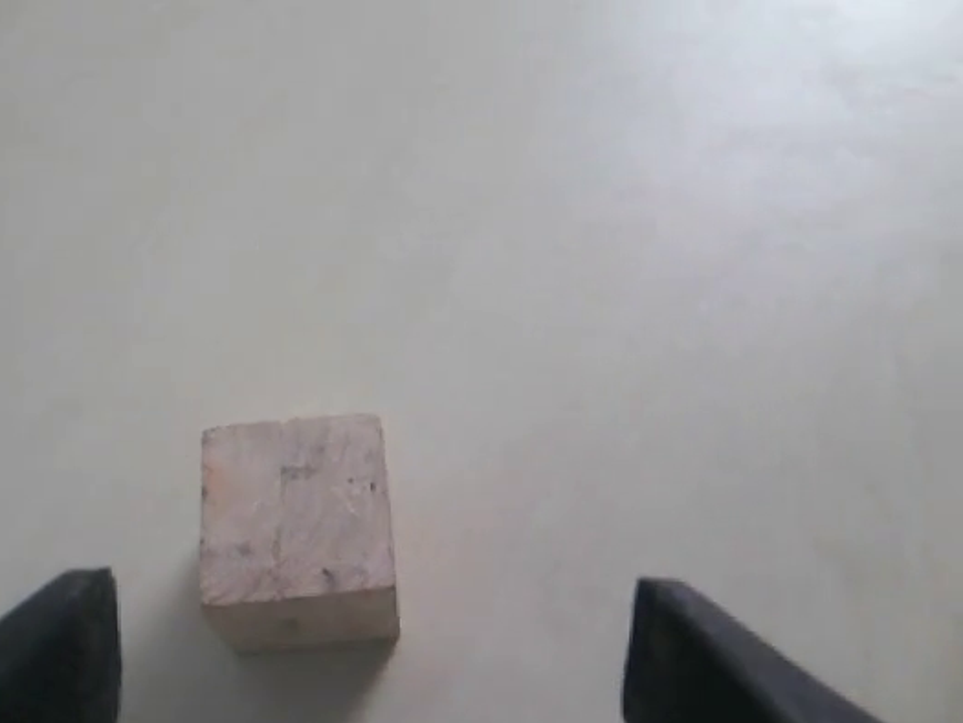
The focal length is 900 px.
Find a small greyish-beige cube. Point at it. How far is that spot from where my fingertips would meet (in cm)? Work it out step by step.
Where the fingertips would meet: at (385, 639), depth: about 12.0 cm
Small greyish-beige cube: at (296, 512), depth: about 18.3 cm
Ahead = object depth - fingertip depth = 18.3 - 12.0 = 6.3 cm
Right of the fingertips: about -1.7 cm
Down from the fingertips: about -0.9 cm
Distance = sqrt(ahead^2 + right^2 + down^2) = sqrt(6.3^2 + (-1.7)^2 + (-0.9)^2) = 6.6 cm
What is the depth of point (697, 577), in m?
0.213
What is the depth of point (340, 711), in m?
0.201
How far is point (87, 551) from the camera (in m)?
0.222
